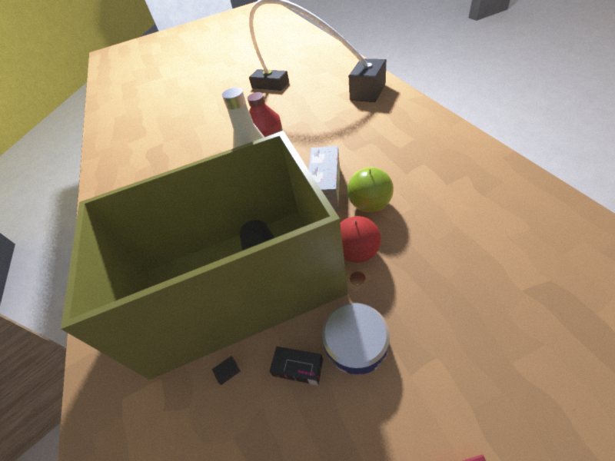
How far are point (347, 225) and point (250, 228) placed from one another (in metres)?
0.152

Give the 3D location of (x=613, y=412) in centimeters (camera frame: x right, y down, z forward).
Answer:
(32.8, 19.6, 35.0)

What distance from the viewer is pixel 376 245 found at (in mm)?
483

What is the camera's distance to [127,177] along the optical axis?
765 millimetres

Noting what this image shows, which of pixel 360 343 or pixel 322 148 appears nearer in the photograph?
pixel 360 343

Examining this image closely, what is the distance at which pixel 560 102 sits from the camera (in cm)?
195.2

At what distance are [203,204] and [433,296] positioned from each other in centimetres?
37.4

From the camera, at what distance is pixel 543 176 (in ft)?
1.901

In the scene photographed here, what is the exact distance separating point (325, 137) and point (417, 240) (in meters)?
0.348

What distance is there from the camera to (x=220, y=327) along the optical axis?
42.1 cm

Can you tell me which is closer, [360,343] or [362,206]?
[360,343]

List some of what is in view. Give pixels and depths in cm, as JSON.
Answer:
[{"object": "block", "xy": [226, 370], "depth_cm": 42.8}, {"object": "can", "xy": [356, 338], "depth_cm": 40.6}, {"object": "box", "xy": [327, 172], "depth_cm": 58.9}, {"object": "coin", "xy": [357, 278], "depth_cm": 49.9}]

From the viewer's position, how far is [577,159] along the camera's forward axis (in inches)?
64.42

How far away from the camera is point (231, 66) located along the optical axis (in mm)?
1096

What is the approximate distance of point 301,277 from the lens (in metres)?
0.411

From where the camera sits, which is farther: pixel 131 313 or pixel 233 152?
pixel 233 152

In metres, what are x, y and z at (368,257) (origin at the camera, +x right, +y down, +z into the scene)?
(0.091, 0.040, 0.486)

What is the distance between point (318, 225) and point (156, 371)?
302 millimetres
